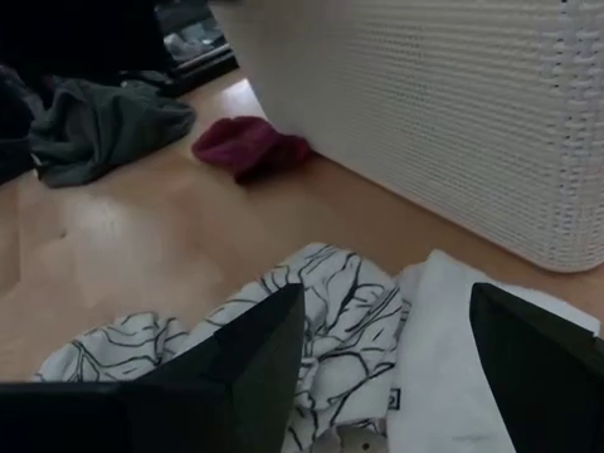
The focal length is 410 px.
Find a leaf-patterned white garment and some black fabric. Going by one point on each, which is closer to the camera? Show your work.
Leaf-patterned white garment: pixel (354, 306), depth ≈ 16.6 cm
Black fabric: pixel (106, 125), depth ≈ 43.7 cm
Depths: 16.6 < 43.7
Closer: leaf-patterned white garment
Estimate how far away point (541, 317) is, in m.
0.083
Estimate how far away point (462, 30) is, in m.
0.158
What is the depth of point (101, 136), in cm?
44.0
